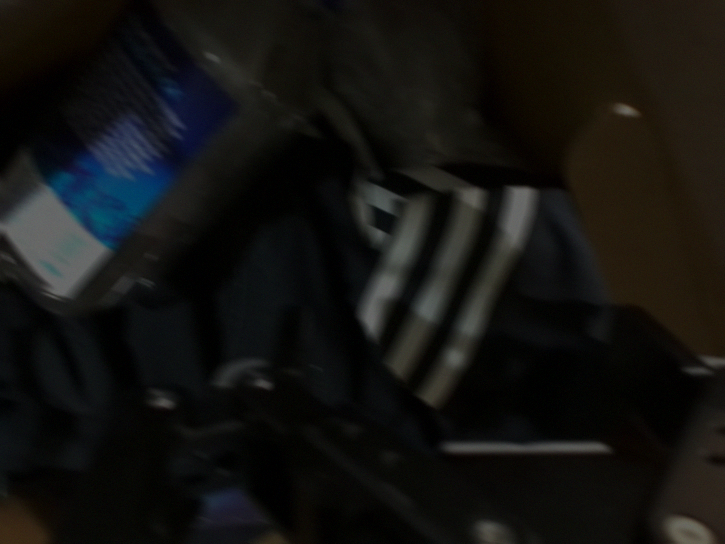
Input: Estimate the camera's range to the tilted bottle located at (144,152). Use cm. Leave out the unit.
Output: 18.0
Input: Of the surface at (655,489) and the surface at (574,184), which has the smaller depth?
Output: surface at (655,489)
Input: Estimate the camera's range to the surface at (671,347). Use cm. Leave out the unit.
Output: 13.3
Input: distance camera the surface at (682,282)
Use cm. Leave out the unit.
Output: 19.3
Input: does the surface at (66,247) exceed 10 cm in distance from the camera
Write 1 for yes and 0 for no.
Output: 1
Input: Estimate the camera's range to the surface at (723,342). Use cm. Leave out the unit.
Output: 19.2
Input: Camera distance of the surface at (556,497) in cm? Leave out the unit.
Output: 8.6
